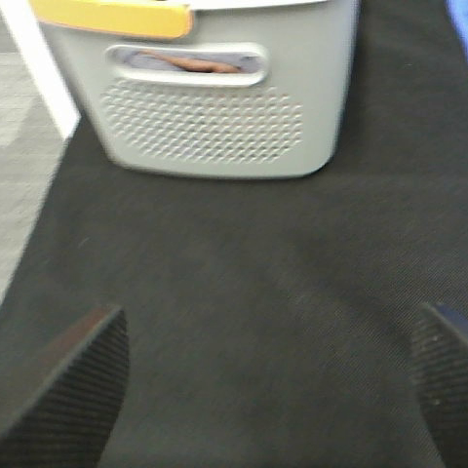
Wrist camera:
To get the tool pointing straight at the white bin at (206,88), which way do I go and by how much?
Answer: left by 4.6cm, then up by 3.0cm
